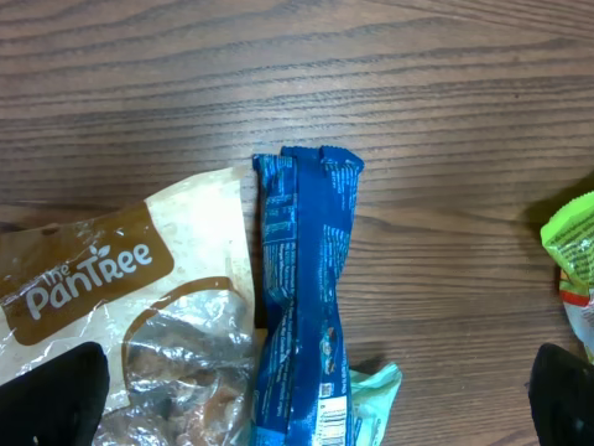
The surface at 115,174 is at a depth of 8 inches.
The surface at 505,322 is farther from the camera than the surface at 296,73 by 2 inches.
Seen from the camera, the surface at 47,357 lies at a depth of 7 inches.
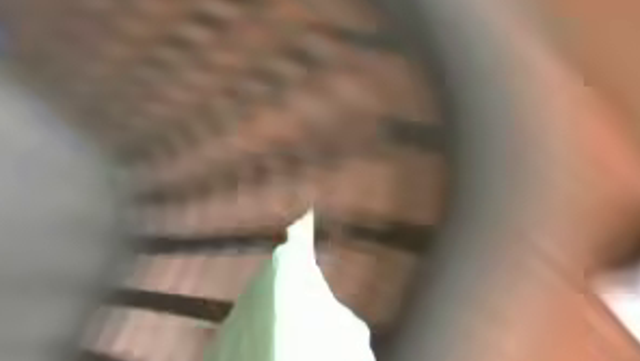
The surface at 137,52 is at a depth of 16 inches.
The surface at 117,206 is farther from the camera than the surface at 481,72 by 7 inches.
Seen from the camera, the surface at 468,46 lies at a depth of 8 inches.
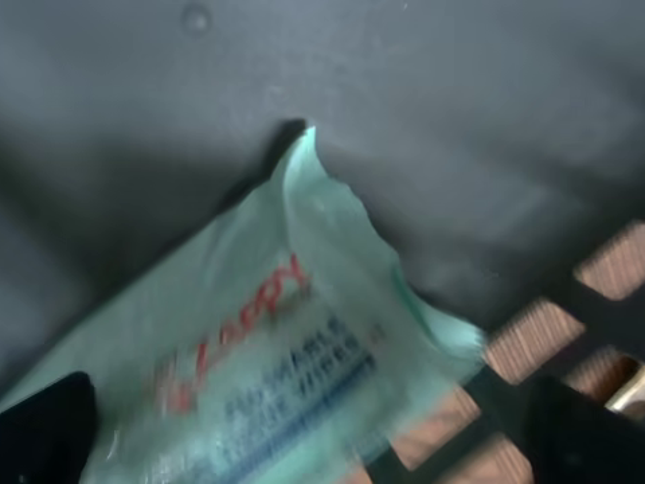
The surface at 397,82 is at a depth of 5 inches.
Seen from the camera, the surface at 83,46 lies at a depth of 4 inches.
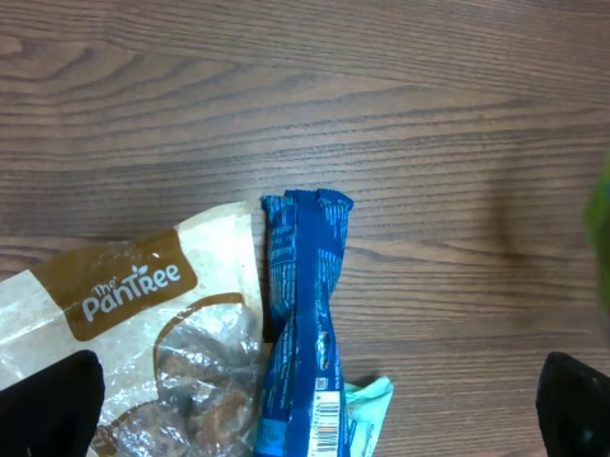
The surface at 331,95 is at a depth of 12 inches.
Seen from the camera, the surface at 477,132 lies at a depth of 13 inches.
